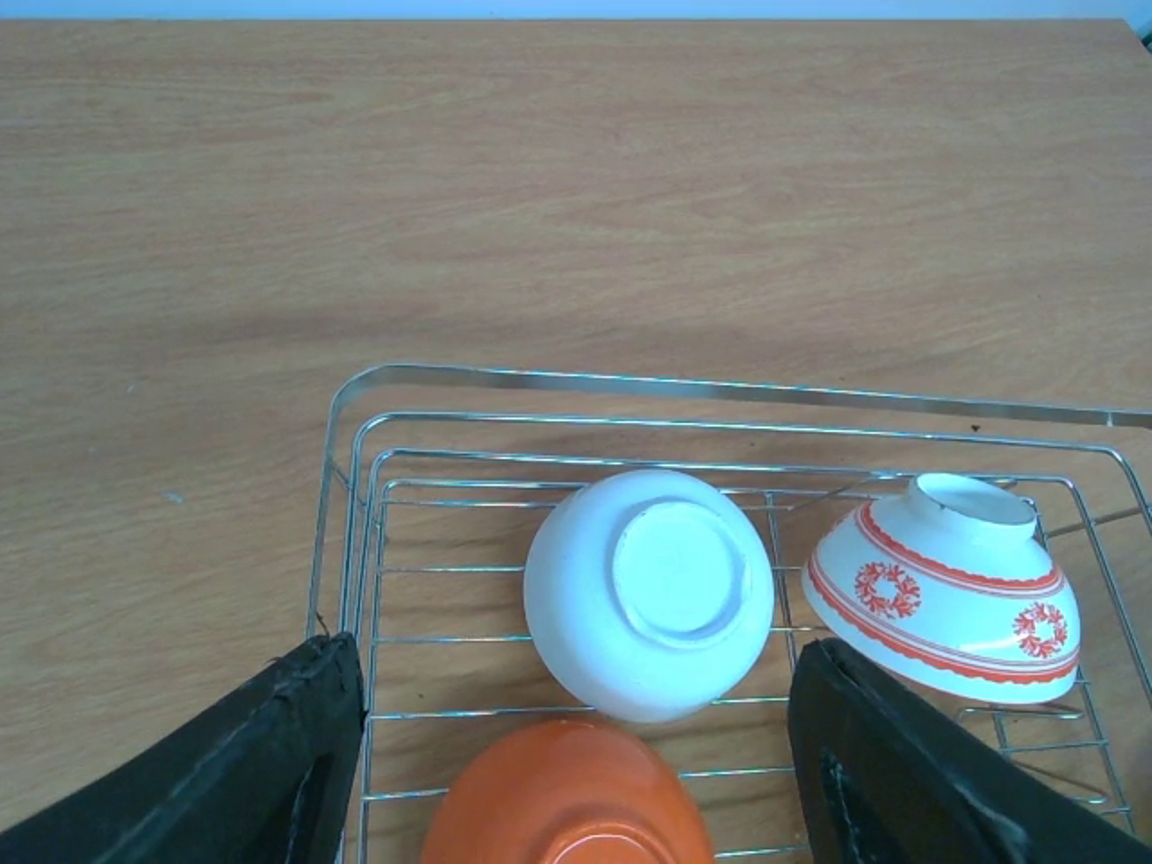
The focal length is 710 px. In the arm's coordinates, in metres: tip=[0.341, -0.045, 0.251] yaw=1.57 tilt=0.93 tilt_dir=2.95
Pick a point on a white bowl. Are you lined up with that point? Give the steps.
White bowl: at (650, 598)
Spot straight below the gripper: (440, 736)
Offset right in the image ~ 0.070 m
Offset up in the image ~ 0.048 m
Image right, in the arm's axes = (cos(yaw), sin(yaw)) = (cos(1.57), sin(1.57)) = (0.001, 1.000)
Image up, in the arm's axes = (-sin(yaw), cos(yaw)) = (-1.000, 0.001)
Move = offset right * image right + offset up * image up = 0.070 * (0.001, 1.000) + 0.048 * (-1.000, 0.001) = (-0.048, 0.070) m
New position = tip + move = (0.341, -0.045) + (-0.048, 0.070) = (0.293, 0.025) m
Distance to move = sqrt((-0.048)**2 + 0.070**2) = 0.085 m
Lined up (within 0.02 m)? 0.085 >= 0.02, so no
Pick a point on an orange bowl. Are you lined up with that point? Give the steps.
Orange bowl: at (566, 791)
Spot straight below the gripper: (440, 736)
Offset right in the image ~ 0.040 m
Offset up in the image ~ -0.019 m
Image right, in the arm's axes = (cos(yaw), sin(yaw)) = (cos(1.57), sin(1.57)) = (0.001, 1.000)
Image up, in the arm's axes = (-sin(yaw), cos(yaw)) = (-1.000, 0.001)
Move = offset right * image right + offset up * image up = 0.040 * (0.001, 1.000) + (-0.019) * (-1.000, 0.001) = (0.019, 0.040) m
New position = tip + move = (0.341, -0.045) + (0.019, 0.040) = (0.360, -0.005) m
Distance to move = sqrt(0.019**2 + 0.040**2) = 0.044 m
Lined up (within 0.02 m)? 0.044 >= 0.02, so no
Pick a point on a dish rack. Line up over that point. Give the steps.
Dish rack: at (450, 459)
Spot straight below the gripper: (440, 736)
Offset right in the image ~ -0.006 m
Offset up in the image ~ 0.130 m
Image right, in the arm's axes = (cos(yaw), sin(yaw)) = (cos(1.57), sin(1.57)) = (0.001, 1.000)
Image up, in the arm's axes = (-sin(yaw), cos(yaw)) = (-1.000, 0.001)
Move = offset right * image right + offset up * image up = -0.006 * (0.001, 1.000) + 0.130 * (-1.000, 0.001) = (-0.130, -0.006) m
New position = tip + move = (0.341, -0.045) + (-0.130, -0.006) = (0.211, -0.051) m
Distance to move = sqrt((-0.130)**2 + (-0.006)**2) = 0.130 m
Lined up to begin with (within 0.02 m)? 0.130 >= 0.02, so no
